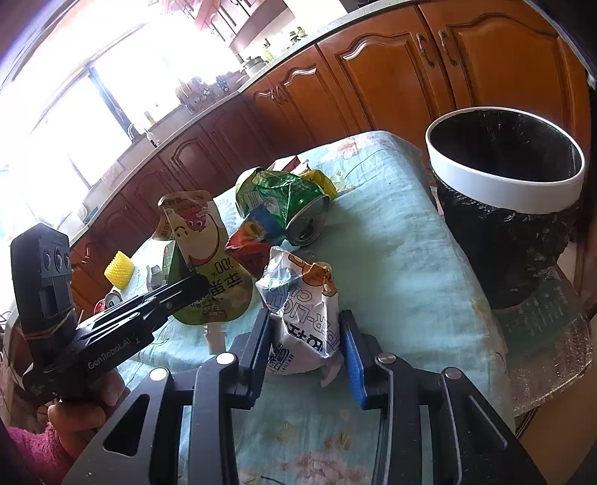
Is point (191,174) less than 180 cm away from where the picture was taken? -> yes
Is point (374,87) farther from the camera than point (189,88), or is it the other way around? -> point (189,88)
What's the camera depth reading for point (110,204)? -> approx. 103.7 cm
Report the depth value at point (250,82). -> approx. 102.4 cm
Please verify whether the lens is less than 50 cm from point (333,218). -> yes
What is the depth value of point (315,406)? -> approx. 10.8 cm
